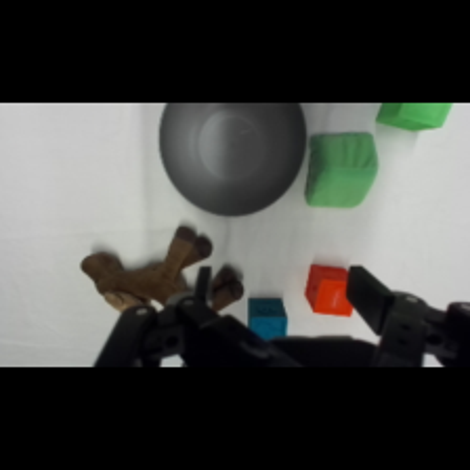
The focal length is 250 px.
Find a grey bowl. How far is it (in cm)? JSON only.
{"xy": [227, 158], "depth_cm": 35.6}
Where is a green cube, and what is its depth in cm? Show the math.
Location: (343, 173)
Endpoints: (342, 135), (342, 206)
Span in the image = 206 - 135 = 71 px
Actual span ~ 9.5 cm
Distance = focal length * actual span / span in the image = 250 * 9.5 / 71 = 33.5 cm
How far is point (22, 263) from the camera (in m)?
0.416
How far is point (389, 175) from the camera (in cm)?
36.8
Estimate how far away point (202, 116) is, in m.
0.338
